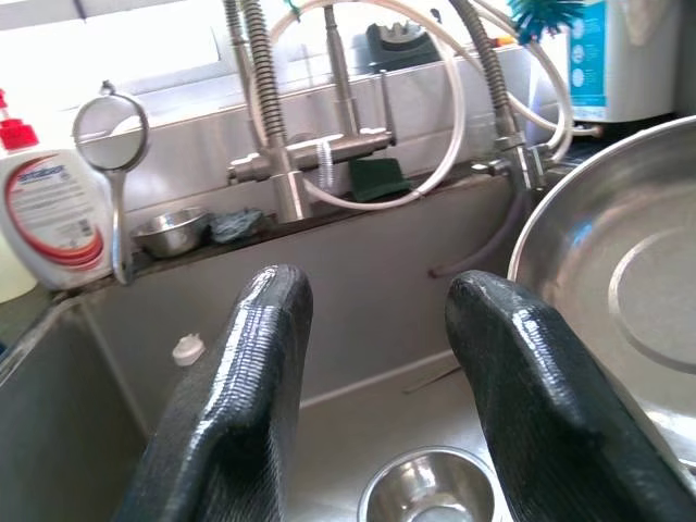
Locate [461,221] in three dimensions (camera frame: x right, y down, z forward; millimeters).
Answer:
(137, -50, 532)

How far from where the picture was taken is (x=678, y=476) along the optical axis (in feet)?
0.170

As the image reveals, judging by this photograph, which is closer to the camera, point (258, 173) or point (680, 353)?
point (680, 353)

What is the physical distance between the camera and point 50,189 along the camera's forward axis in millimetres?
412

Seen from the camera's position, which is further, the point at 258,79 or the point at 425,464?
the point at 425,464

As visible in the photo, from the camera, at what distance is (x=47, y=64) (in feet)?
1.673

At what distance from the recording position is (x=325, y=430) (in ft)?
1.713

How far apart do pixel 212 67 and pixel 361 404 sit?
0.463m

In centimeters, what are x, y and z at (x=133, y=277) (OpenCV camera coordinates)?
(-22.3, 1.6, 45.2)

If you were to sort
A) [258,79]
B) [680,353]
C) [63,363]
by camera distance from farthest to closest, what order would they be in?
[63,363] → [258,79] → [680,353]

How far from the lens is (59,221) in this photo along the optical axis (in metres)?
0.420

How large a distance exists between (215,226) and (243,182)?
2.21 inches

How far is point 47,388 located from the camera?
35.1cm

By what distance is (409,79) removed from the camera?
521 mm

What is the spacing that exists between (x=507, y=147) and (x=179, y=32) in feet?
1.365

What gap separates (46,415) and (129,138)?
274 mm

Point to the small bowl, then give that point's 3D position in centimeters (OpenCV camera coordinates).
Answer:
(430, 506), at (7.8, 23.3, 41.6)

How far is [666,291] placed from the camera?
9.90 inches
